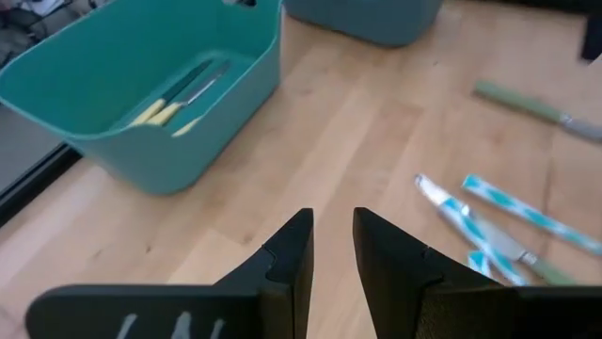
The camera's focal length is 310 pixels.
Suppose wrapping paper unrolled sideways across the frame reached the yellow handle near column 151, row 111 first and the green-handled knife near column 487, row 89 second. Which edge, right or left, did it start at?
Left
With left and right reversed by mistake, which of the green-handled knife near column 487, row 89 or the yellow handle near column 151, row 111 would be picked as 'the one on the left'?
The green-handled knife
